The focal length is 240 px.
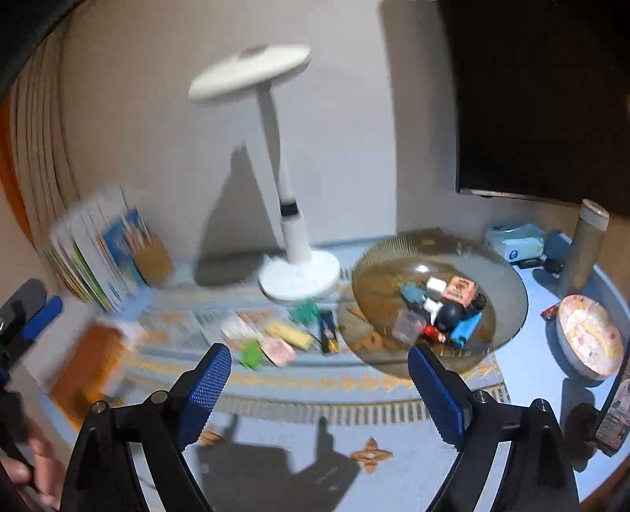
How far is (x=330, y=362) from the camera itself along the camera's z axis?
1.045 feet

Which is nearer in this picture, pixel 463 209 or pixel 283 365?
pixel 283 365

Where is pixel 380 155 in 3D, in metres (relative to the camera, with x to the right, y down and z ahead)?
(0.121, -0.237, 0.414)

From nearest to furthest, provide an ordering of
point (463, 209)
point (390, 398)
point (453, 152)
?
1. point (390, 398)
2. point (453, 152)
3. point (463, 209)

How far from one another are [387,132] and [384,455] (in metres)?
0.502

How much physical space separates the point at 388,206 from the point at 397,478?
470mm

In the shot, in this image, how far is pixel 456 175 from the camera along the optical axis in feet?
1.083

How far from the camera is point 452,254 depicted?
15.75 inches

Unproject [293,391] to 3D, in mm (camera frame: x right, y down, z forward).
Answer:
(-31, 145, 290)

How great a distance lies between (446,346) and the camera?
0.969ft

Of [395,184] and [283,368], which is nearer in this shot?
[283,368]

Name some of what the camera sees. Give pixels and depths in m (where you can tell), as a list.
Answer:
- tissue pack (514, 240): 0.384 m
- flowered plate (591, 341)
- dark screen (543, 99)
- pink box (459, 290): 0.348 m
- clear cup (404, 325)
- tall flask (587, 244)

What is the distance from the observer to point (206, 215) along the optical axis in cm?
53.0

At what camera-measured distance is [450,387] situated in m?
0.072

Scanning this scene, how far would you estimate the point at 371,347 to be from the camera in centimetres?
32.7

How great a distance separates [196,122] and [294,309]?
0.445 metres

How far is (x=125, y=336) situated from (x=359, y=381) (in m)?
0.470

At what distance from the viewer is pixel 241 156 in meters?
0.441
